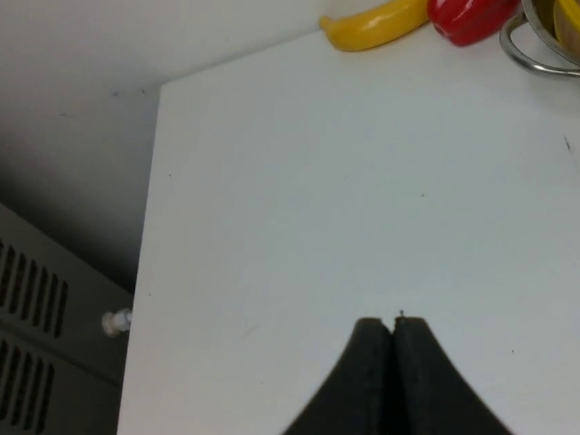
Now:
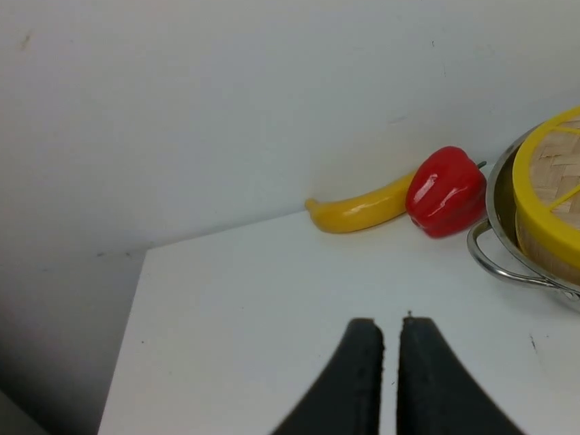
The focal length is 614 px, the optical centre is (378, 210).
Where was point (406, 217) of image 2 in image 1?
[429, 26]
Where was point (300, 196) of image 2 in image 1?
[314, 14]
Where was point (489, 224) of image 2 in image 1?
[525, 18]
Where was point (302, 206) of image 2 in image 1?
[317, 25]
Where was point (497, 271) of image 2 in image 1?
[533, 66]
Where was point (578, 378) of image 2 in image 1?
out of view
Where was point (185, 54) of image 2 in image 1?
out of view
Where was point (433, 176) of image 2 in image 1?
out of view
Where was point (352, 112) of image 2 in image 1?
out of view
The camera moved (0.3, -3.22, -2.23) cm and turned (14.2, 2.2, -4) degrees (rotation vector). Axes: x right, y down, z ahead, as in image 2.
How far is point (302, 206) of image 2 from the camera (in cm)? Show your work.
In image 1: (317, 25)
Lens distortion: small
Without the rotation = (317, 25) rotated by (-14.2, -2.2, 4) degrees = (303, 178)
Shift in y = 178 - 206 = -28 px
Pixels from centre = 178 - 210 = -32 px
Depth = (focal length * move down - pixels from centre * move ahead) / shift = (614 * (-3.22) - (-32) * (-2.23)) / (-28) = (-1977.08 - 71.36) / (-28) = -2048.44 / (-28) = 73.2 cm
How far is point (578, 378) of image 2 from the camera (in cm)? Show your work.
In image 1: out of view, so can't triangulate
Estimated depth: about 49.8 cm
